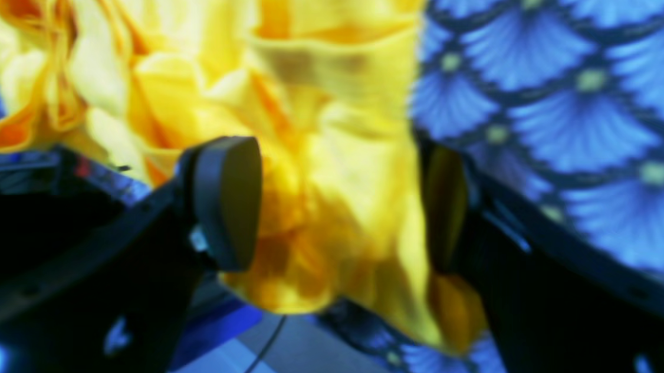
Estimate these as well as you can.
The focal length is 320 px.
**What's the camera depth reading for the point at column 72, row 55? Answer in cm.**
20.8 centimeters

**The point at column 96, row 86 and the point at column 128, row 101: which of them is farther from the lens?**
the point at column 96, row 86

**Estimate depth: the point at column 562, row 256. Answer in cm.**
6.0 centimeters

**the depth at the point at column 116, row 147? Answer in cm.**
22.3 centimeters

**Could you estimate how far the point at column 254, row 152 is from the camera? Answer in cm.**
10.0 centimeters

**From this vantage point, how far off is the point at column 536, row 162? Answer in cm.**
9.8 centimeters

